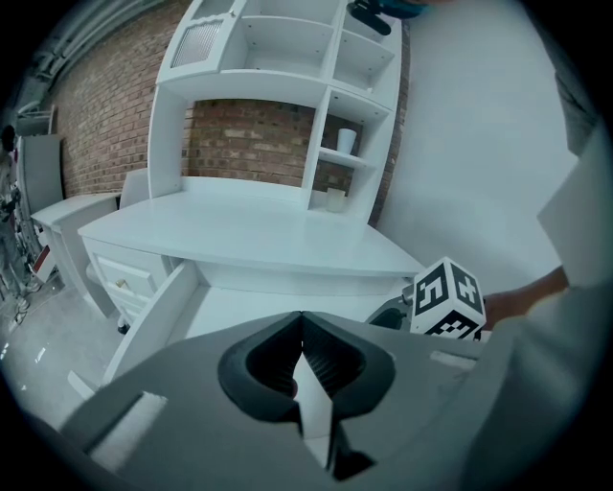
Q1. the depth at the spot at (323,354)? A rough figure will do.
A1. 8 centimeters, roughly.

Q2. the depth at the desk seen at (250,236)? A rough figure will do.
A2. 31 centimeters, roughly.

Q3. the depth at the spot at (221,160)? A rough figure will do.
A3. 70 centimeters, roughly.

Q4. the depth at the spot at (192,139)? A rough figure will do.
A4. 60 centimeters, roughly.

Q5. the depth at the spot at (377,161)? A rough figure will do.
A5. 53 centimeters, roughly.

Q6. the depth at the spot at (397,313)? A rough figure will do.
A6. 19 centimeters, roughly.

